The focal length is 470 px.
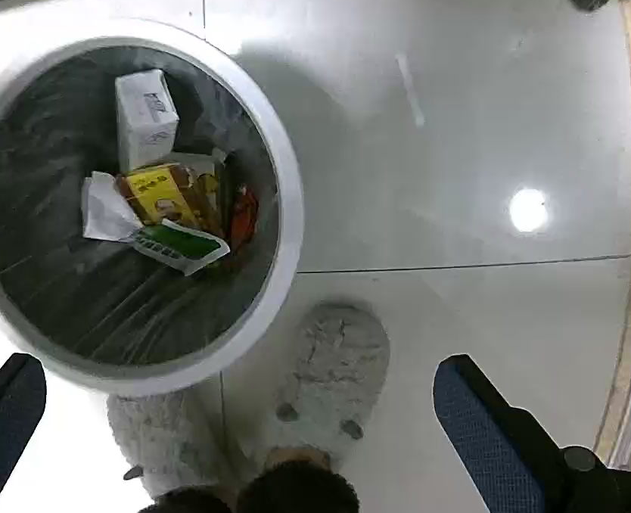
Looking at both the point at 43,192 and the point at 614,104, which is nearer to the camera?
the point at 43,192

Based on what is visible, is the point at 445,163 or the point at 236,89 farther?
the point at 445,163

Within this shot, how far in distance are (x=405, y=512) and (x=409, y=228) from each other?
0.426 m

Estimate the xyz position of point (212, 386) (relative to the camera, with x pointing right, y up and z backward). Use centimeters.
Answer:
(-12.6, -16.4, -56.1)

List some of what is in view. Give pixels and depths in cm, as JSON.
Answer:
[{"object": "green-and-white packet", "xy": [181, 247], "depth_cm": 40.8}, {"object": "white carton", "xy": [144, 115], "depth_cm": 29.1}, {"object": "yellow packet", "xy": [160, 195], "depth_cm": 35.6}]

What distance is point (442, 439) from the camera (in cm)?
59.9

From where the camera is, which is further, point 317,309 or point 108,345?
point 317,309

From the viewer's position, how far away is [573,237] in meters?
0.555

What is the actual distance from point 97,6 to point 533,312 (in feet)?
2.237

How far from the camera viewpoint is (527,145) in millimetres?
529

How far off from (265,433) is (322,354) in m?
0.125

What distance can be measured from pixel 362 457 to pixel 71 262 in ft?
1.475

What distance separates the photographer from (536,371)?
1.930ft

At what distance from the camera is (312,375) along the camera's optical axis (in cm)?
52.8

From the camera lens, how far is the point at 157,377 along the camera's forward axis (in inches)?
11.27

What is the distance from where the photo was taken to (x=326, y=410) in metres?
0.518

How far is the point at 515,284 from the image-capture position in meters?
0.562

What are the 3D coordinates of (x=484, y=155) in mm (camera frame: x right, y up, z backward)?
(207, 117, -529)
